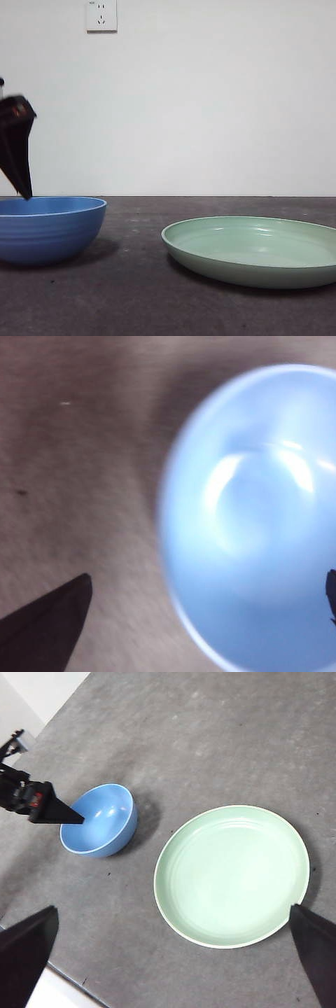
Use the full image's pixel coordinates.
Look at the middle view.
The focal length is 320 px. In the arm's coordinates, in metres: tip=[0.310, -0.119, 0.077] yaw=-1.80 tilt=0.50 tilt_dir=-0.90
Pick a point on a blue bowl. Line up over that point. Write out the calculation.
Blue bowl: at (289, 518)
Spot straight below the gripper: (185, 563)
Gap right in the image ≈ 0.069 m
Gap up in the image ≈ 0.023 m
Image right, in the arm's axes = (cos(yaw), sin(yaw)) = (cos(-1.80), sin(-1.80)) = (-0.227, -0.974)
Image up, in the arm's axes = (-sin(yaw), cos(yaw)) = (0.974, -0.227)
Move = gap right × image right + gap up × image up = 0.069 × (-0.227, -0.974) + 0.023 × (0.974, -0.227) = (0.007, -0.072) m
Target = tip + move = (0.310, -0.119) + (0.007, -0.072) = (0.317, -0.191) m
Length of the move = √(0.007² + (-0.072)²) = 0.072 m
Lined up already (within 0.02 m)? 0.072 ≥ 0.02, so no
